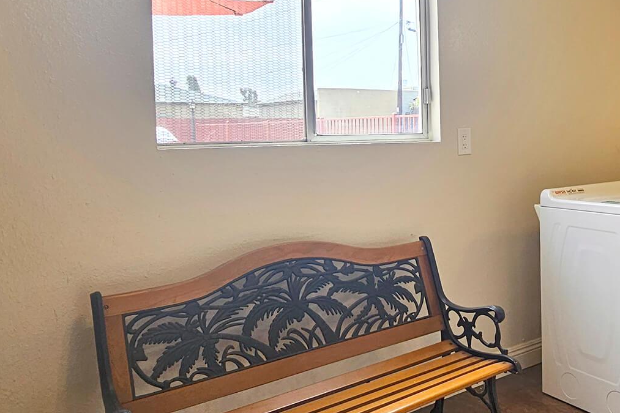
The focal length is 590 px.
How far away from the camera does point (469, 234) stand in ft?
8.74

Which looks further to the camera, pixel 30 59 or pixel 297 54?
pixel 297 54

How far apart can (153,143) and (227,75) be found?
357mm

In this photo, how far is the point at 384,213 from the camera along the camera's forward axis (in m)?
2.45

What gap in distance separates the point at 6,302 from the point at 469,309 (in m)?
1.51

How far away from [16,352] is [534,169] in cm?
219

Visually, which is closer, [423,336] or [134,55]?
[134,55]

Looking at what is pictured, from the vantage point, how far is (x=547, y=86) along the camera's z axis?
281 centimetres

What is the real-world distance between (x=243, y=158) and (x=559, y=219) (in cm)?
131

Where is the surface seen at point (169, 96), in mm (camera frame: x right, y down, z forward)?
(-441, -380, 2131)

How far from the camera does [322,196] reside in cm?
232

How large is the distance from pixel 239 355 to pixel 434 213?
1.00 meters

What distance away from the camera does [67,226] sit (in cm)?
199

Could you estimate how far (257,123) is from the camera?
226 centimetres

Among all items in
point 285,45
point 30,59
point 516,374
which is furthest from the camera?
point 516,374

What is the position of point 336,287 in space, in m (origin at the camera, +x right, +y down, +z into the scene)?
(0.12, 0.29, 2.23)

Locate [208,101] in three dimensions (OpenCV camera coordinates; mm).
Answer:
(-325, -378, 2183)

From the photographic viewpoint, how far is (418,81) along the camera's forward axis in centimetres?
258

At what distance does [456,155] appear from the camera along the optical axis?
2586 mm

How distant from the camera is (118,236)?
2.05 m

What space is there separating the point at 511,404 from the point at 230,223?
145 cm

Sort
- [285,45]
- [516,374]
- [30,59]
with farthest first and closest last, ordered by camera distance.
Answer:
[516,374]
[285,45]
[30,59]

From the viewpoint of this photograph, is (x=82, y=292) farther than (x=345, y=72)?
No
